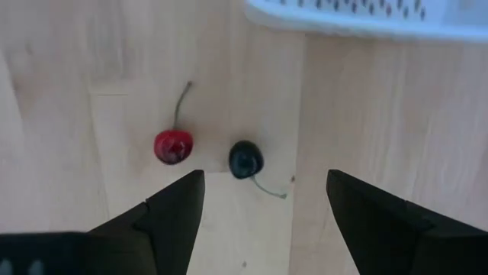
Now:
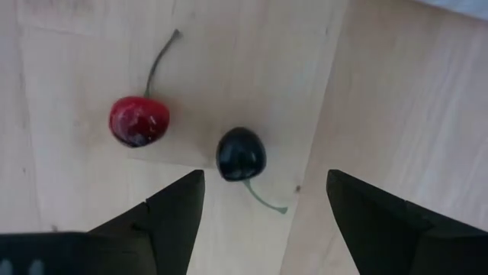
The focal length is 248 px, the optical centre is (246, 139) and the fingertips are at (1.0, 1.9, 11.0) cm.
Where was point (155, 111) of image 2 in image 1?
[182, 138]
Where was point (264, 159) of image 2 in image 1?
[262, 160]
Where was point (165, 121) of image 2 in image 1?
[190, 143]
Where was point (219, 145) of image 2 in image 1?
[229, 155]
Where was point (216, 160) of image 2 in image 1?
[229, 165]
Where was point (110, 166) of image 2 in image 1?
[156, 180]
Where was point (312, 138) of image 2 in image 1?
[296, 141]
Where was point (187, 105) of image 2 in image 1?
[204, 129]
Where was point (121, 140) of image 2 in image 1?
[163, 161]
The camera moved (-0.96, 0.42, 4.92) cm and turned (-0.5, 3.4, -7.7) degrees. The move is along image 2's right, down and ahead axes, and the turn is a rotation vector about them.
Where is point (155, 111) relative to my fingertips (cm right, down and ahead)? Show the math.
Same point in image 1: (182, 138)
Lens distortion: small
Without the rotation = (182, 138) rotated by (0.5, -3.4, 7.7) degrees = (167, 126)
Disparity in y = 126 - 111 = 15 px
Pixels from centre = 126 - 139 = -13 px
Depth = (focal length * move down - pixels from centre * move ahead) / disparity = (248 * 0.42 - (-13) * 4.92) / 15 = (104.16 - (-63.96)) / 15 = 168.12 / 15 = 11.2 cm
Right of the camera = (x - centre x) * depth / focal length = (155 - 246) * 11.2 / 248 = -4.1 cm
Down from the camera = (y - centre y) * depth / focal length = (111 - 139) * 11.2 / 248 = -1.3 cm
Offset = (right, down, depth) - fingertips = (-4.1, -1.3, 11.2) - (1.0, 1.9, 11.0) = (-5.1, -3.2, 0.2) cm
Would the fingertips close on that exact spot? no
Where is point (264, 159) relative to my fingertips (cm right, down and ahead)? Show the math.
Same point in image 1: (262, 160)
Lens distortion: small
Without the rotation = (262, 160) rotated by (0.5, -3.4, 7.7) degrees = (244, 159)
Disparity in x = 244 - 264 = -20 px
Pixels from centre = 244 - 246 = -2 px
Depth = (focal length * move right - pixels from centre * move ahead) / disparity = (248 * (-0.96) - (-2) * 4.92) / (-20) = (-238.08 - (-9.84)) / (-20) = -228.24 / (-20) = 11.4 cm
Right of the camera = (x - centre x) * depth / focal length = (264 - 246) * 11.4 / 248 = 0.8 cm
Down from the camera = (y - centre y) * depth / focal length = (159 - 139) * 11.4 / 248 = 0.9 cm
Offset = (right, down, depth) - fingertips = (0.8, 0.9, 11.4) - (1.0, 1.9, 11.0) = (-0.2, -1.0, 0.4) cm
Would the fingertips close on that exact spot? maybe
